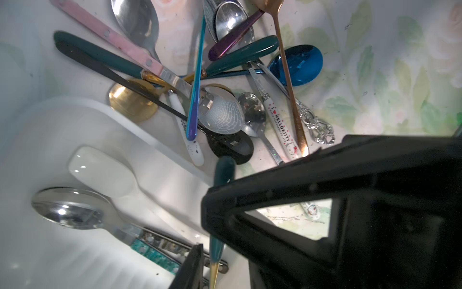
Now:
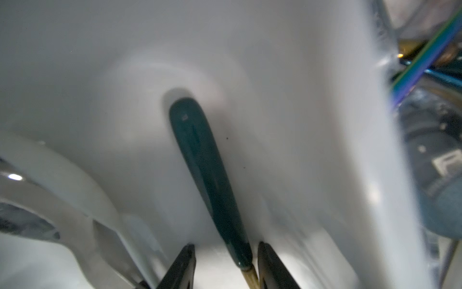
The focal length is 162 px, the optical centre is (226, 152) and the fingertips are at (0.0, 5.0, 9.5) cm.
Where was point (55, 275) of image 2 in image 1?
[102, 246]
